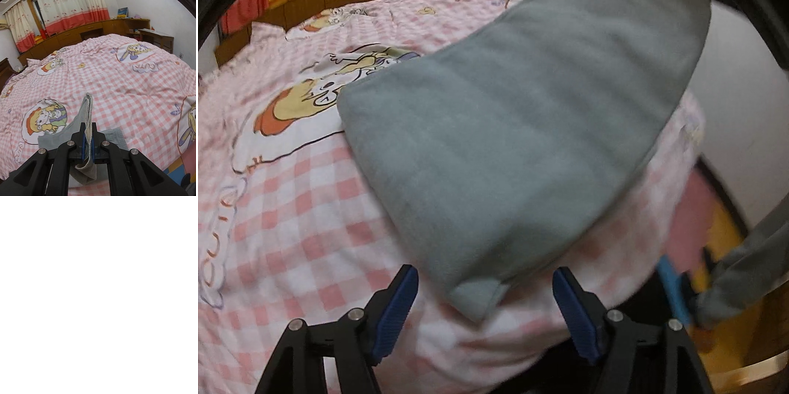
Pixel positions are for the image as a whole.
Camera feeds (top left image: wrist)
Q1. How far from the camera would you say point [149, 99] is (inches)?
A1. 13.1

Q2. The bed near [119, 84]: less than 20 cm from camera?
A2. No.

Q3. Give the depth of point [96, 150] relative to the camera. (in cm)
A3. 7.1

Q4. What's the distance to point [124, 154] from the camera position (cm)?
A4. 6.9

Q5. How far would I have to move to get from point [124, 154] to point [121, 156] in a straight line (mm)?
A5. 10

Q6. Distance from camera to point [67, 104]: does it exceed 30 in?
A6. No.

